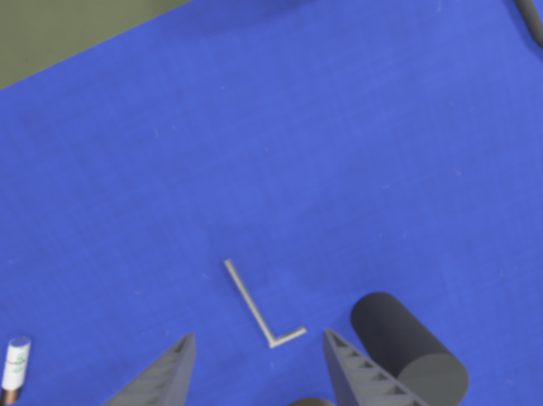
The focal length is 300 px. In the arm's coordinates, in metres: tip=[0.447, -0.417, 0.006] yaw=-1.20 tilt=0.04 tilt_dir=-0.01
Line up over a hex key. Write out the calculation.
Hex key: at (257, 311)
Going straight down, the gripper lands at: (257, 302)
Gap right in the image ≈ -0.001 m
Gap up in the image ≈ -0.004 m
Image right, in the arm's axes = (cos(yaw), sin(yaw)) = (cos(-1.20), sin(-1.20)) = (0.362, -0.932)
Image up, in the arm's axes = (-sin(yaw), cos(yaw)) = (0.932, 0.362)
Move = gap right × image right + gap up × image up = -0.001 × (0.362, -0.932) + (-0.004) × (0.932, 0.362) = (-0.004, -0.001) m
New position = tip + move = (0.447, -0.417) + (-0.004, -0.001) = (0.443, -0.418) m
Length of the move = √((-0.004)² + (-0.001)²) = 0.004 m
Lined up to begin with (within 0.02 m)? 0.004 < 0.02, so yes
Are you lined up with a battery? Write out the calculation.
Battery: at (14, 369)
Going straight down, the gripper lands at: (257, 302)
Gap right in the image ≈ -0.153 m
Gap up in the image ≈ -0.036 m
Image right, in the arm's axes = (cos(yaw), sin(yaw)) = (cos(-1.20), sin(-1.20)) = (0.362, -0.932)
Image up, in the arm's axes = (-sin(yaw), cos(yaw)) = (0.932, 0.362)
Move = gap right × image right + gap up × image up = -0.153 × (0.362, -0.932) + (-0.036) × (0.932, 0.362) = (-0.089, 0.130) m
New position = tip + move = (0.447, -0.417) + (-0.089, 0.130) = (0.358, -0.287) m
Length of the move = √((-0.089)² + 0.130²) = 0.158 m
Lined up (within 0.02 m)? 0.158 ≥ 0.02, so no
